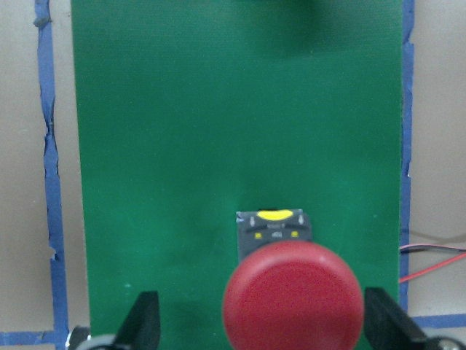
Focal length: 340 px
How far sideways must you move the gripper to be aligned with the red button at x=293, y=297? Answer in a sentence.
The arm's lateral step to align the jaws with the red button at x=293, y=297 is 1.0 centimetres to the right.

